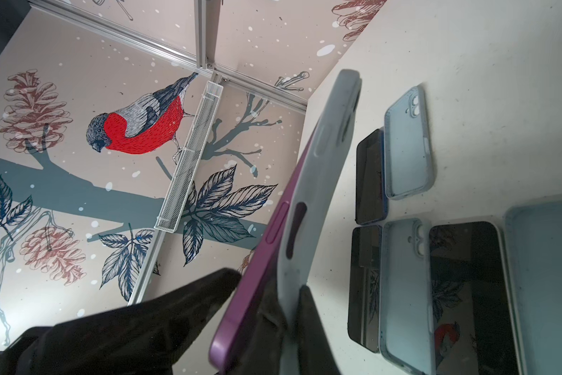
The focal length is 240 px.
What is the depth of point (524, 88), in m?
0.222
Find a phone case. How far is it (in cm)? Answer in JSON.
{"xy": [409, 177], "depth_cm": 32.4}
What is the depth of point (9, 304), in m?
0.587
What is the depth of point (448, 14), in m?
0.343
